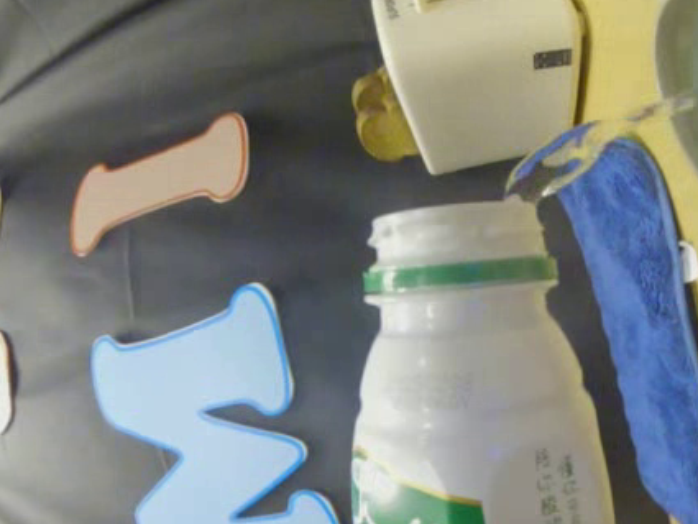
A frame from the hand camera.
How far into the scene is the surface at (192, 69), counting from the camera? The camera is 77.9 cm from the surface at (192, 69).
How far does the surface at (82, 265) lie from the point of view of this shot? Its depth is about 75.6 cm.
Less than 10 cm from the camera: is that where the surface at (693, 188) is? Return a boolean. False
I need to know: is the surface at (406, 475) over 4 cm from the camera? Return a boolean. True
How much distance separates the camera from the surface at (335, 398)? 57.3 cm, roughly.
